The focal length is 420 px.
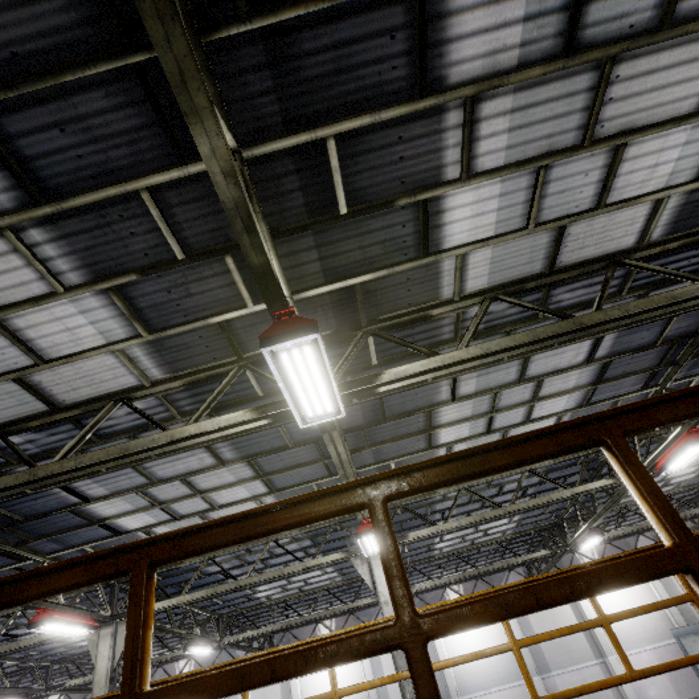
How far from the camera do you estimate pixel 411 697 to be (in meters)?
9.13

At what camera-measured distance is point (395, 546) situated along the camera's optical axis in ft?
5.16

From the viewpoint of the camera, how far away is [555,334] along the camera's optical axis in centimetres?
566

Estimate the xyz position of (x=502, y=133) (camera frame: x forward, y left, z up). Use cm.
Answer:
(471, -163, 230)

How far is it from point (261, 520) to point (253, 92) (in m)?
3.74

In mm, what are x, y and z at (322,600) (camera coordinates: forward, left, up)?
(19950, 1346, -12251)

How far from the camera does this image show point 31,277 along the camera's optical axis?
4.66 metres

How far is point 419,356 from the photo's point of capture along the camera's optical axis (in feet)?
24.0

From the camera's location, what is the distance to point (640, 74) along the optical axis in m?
4.60

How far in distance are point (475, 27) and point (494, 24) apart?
0.17 metres

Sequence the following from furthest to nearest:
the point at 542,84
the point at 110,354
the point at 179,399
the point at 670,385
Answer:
1. the point at 670,385
2. the point at 179,399
3. the point at 110,354
4. the point at 542,84

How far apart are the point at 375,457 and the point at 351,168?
685cm

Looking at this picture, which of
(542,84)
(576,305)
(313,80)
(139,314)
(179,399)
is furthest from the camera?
(576,305)

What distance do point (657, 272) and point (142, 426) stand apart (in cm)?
823

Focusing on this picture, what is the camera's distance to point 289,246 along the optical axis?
202 inches

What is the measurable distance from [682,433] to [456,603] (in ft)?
27.1

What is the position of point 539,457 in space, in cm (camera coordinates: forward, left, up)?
(172, -77, -44)

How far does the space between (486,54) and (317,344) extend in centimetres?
314

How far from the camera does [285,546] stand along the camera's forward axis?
42.7 feet

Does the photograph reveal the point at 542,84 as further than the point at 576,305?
No

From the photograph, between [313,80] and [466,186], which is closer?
[313,80]

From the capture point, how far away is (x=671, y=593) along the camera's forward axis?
72.1ft

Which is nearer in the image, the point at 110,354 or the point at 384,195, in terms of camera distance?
the point at 384,195
